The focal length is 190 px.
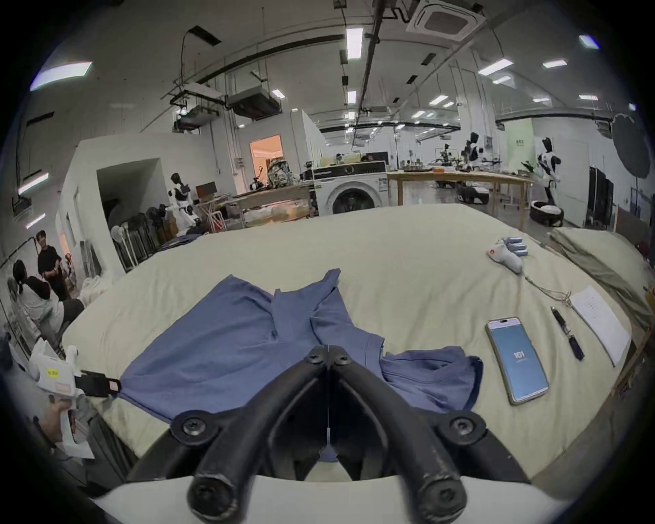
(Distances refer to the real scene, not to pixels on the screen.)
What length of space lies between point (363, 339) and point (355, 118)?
8862 mm

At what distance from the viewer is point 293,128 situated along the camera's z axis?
17.250ft

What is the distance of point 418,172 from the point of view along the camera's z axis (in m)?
1.37

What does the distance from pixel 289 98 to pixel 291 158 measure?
354.9 centimetres

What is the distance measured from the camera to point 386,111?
6238mm

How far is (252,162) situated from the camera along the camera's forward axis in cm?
578.9

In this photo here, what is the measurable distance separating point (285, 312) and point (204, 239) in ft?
3.36

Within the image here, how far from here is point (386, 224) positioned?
774mm

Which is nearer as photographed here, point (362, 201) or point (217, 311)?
point (217, 311)

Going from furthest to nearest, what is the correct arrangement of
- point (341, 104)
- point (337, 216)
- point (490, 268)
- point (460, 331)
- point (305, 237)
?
1. point (341, 104)
2. point (337, 216)
3. point (305, 237)
4. point (490, 268)
5. point (460, 331)

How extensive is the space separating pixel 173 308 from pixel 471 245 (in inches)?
35.59

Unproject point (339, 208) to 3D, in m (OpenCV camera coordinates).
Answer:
(0.102, -0.453, 1.585)

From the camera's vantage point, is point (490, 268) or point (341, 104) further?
point (341, 104)

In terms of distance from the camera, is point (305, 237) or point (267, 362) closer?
point (267, 362)

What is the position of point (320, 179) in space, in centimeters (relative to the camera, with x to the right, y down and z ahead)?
(-5.8, -65.6, 145.8)

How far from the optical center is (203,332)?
0.34 m

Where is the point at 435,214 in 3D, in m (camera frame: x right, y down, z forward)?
(0.519, -0.229, 0.825)

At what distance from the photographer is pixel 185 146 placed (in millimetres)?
3968

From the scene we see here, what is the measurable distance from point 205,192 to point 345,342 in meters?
5.92

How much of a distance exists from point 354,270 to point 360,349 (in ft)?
0.81

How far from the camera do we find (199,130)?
4534 millimetres

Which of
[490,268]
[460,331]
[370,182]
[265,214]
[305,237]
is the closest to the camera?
[460,331]

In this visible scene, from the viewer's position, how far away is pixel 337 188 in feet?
4.85
